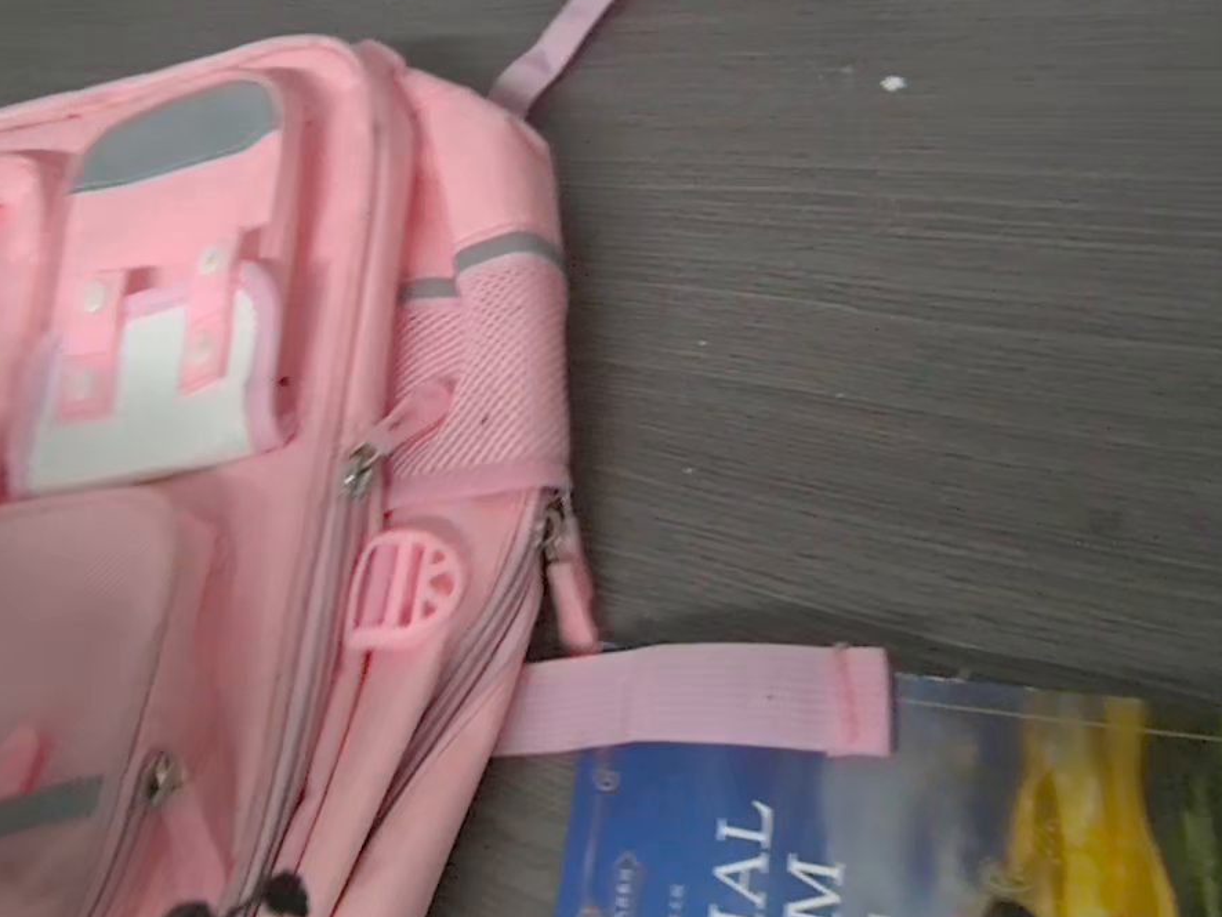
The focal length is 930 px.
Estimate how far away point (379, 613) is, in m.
0.265
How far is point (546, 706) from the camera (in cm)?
28.1
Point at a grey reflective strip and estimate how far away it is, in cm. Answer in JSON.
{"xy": [515, 239], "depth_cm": 30.3}
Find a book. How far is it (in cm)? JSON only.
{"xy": [773, 895], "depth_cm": 24.1}
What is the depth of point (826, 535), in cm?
28.9
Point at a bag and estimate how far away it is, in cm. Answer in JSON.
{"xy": [101, 647], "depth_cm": 26.9}
